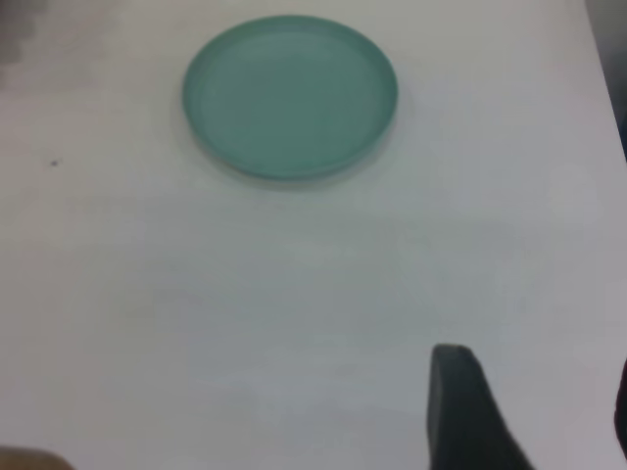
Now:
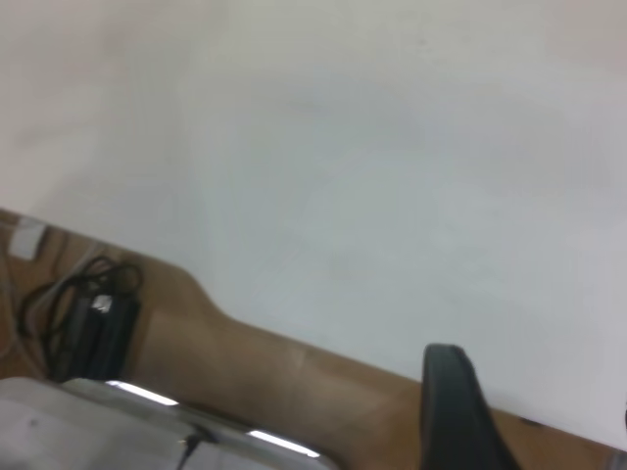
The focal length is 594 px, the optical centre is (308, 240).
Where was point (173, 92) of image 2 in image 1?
[29, 271]
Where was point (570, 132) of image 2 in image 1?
[404, 246]
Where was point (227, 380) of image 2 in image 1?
out of view
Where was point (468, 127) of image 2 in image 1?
[318, 256]
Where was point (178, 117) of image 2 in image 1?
[36, 293]
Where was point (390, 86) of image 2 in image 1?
[242, 232]
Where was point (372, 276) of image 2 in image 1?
[255, 410]
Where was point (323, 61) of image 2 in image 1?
[177, 220]
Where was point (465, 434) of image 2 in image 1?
on the gripper
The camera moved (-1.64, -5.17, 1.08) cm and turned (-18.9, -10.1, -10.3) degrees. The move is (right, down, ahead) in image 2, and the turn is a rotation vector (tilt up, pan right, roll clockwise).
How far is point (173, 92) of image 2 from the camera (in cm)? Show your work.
In image 1: (29, 271)
Lens distortion: small
Without the rotation = (29, 271) rotated by (18.9, 10.1, 10.3) degrees = (155, 34)
Parallax in y = 34 − 92 = -58 px
Pixels from centre = 34 − 240 = -206 px
Depth = (focal length × move down − pixels from centre × move ahead) / parallax = (594 × (-5.17) − (-206) × 1.08) / (-58) = (-3070.98 − (-222.48)) / (-58) = -2848.5 / (-58) = 49.1 cm
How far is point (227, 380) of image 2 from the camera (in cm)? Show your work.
In image 1: out of view, so can't triangulate
Depth ≈ 129.2 cm
